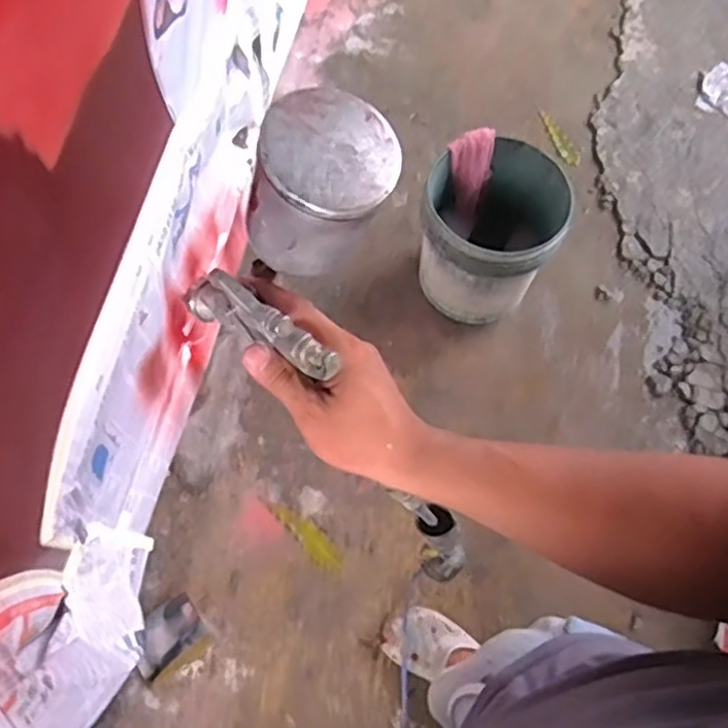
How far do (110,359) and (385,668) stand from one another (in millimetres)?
840

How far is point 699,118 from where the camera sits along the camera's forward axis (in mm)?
2083

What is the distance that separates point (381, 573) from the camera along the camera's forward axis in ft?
4.837

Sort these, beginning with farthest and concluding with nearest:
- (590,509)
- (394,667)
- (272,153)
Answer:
(394,667), (590,509), (272,153)

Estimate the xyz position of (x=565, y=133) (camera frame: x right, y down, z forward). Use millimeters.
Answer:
(583, -667, 2010)

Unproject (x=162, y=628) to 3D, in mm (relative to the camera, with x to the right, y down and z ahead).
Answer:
(-402, 528, 1386)

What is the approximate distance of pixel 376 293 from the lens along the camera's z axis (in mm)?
1713

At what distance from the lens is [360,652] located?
1381mm

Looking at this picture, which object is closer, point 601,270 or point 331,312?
point 331,312

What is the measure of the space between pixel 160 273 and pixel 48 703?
0.600 metres

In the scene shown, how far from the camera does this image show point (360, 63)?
6.975 ft

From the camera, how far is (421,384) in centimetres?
158.8

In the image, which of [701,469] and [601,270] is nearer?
[701,469]

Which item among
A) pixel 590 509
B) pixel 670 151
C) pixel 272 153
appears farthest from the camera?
pixel 670 151

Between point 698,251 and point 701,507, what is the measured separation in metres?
1.662

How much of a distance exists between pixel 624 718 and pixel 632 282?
1.594 metres

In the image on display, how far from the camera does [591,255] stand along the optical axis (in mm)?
1828

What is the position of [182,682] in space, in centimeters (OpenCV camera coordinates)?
(-35.2, 61.4, 134.2)

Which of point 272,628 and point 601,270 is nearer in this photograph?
point 272,628

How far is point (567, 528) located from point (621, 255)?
1572 mm

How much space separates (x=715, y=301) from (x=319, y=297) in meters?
1.020

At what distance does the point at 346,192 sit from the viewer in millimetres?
368

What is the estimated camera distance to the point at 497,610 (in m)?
1.390
